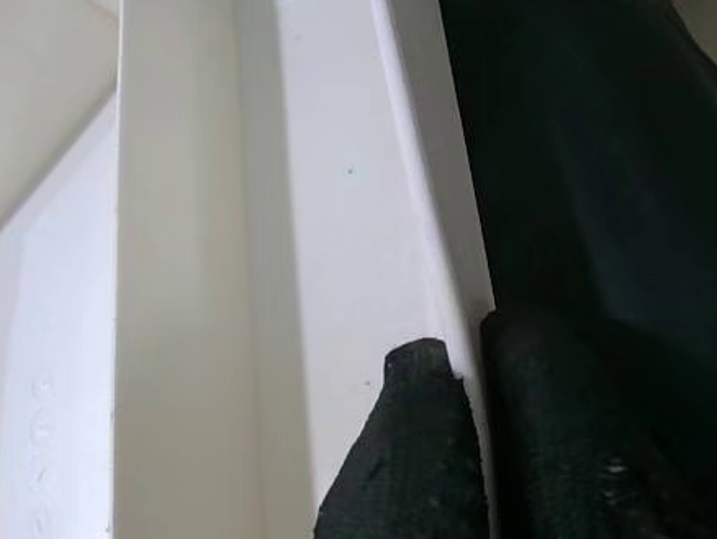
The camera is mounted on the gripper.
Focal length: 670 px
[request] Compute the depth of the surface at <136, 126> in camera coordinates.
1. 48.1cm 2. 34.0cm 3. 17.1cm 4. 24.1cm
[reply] 3.
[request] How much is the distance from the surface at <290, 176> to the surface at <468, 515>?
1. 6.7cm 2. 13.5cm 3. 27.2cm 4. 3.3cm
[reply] 2.
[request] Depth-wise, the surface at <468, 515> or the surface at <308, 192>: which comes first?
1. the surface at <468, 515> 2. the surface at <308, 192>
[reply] 1.
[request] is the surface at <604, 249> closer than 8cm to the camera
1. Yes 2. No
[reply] 2.
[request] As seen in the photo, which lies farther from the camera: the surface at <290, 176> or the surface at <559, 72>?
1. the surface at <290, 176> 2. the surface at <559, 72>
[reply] 1.
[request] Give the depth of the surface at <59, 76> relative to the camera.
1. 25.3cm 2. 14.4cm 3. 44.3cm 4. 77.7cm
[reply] 1.
